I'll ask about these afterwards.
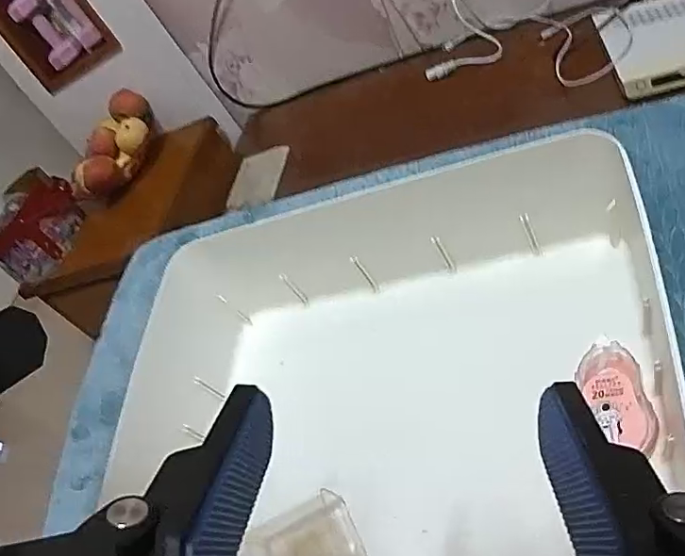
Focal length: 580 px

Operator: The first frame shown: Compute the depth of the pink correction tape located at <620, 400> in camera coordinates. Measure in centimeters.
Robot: 26.5cm
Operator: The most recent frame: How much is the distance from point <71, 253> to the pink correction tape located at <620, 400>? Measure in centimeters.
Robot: 117.9cm
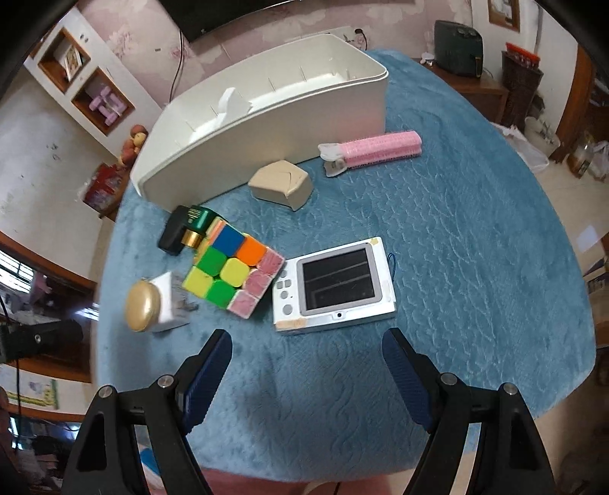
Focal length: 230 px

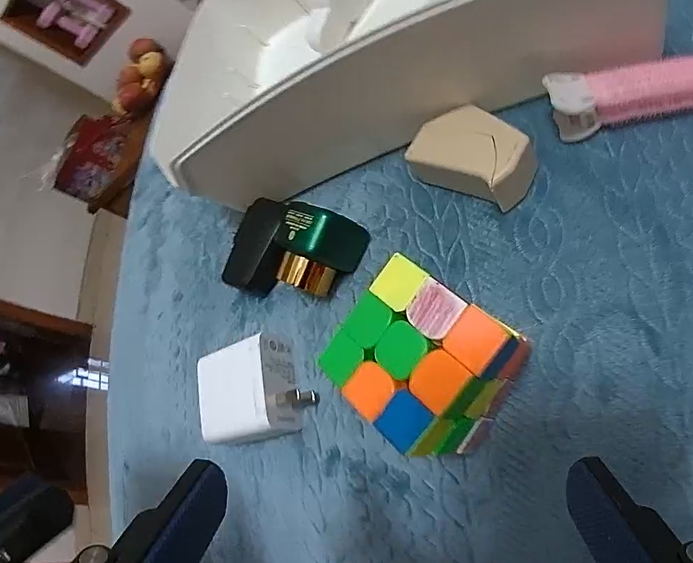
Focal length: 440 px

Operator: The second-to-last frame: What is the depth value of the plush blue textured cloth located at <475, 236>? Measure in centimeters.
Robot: 16.1cm
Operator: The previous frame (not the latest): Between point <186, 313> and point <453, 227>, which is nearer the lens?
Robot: point <453, 227>
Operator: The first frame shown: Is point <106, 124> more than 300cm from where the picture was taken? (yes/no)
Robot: no
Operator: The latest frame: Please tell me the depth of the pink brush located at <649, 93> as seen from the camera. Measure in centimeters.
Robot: 15.5cm
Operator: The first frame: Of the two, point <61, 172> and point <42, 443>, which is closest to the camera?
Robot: point <42, 443>
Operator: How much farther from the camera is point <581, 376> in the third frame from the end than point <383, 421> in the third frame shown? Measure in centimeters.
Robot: 13.6cm
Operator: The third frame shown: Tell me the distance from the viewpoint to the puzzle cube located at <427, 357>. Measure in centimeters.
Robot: 14.6cm
